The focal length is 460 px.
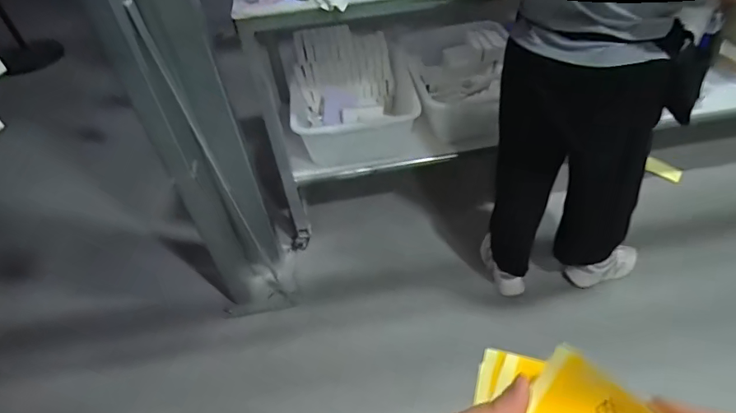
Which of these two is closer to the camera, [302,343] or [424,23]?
[302,343]

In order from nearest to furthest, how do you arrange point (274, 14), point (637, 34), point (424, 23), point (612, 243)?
point (637, 34) < point (274, 14) < point (612, 243) < point (424, 23)

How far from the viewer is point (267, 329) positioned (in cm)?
147.4

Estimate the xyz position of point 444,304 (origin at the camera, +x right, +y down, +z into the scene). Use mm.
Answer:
(267, 341, 1611)

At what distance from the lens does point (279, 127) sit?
141.4 centimetres

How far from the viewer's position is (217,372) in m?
1.398

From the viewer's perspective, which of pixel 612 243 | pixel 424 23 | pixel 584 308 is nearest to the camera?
pixel 612 243

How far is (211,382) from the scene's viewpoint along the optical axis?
4.541 ft

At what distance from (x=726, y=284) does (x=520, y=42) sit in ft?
3.221

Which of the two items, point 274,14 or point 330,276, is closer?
point 274,14

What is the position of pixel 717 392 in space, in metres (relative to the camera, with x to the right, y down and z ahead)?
(0.984, 0.525, 1.309)

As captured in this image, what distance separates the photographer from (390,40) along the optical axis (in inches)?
68.03

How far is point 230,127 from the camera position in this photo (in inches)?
53.37

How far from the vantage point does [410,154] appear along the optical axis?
1506 millimetres

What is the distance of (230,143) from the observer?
138.9 cm

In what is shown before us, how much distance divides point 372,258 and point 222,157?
0.614 m

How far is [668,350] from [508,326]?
474 mm

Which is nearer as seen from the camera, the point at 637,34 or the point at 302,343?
the point at 637,34

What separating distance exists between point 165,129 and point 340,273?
2.542 feet

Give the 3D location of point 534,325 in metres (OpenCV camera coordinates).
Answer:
(0.554, 0.395, 1.544)

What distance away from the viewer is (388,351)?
5.108ft

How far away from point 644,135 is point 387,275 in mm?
893

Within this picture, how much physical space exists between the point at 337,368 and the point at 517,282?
2.116 ft
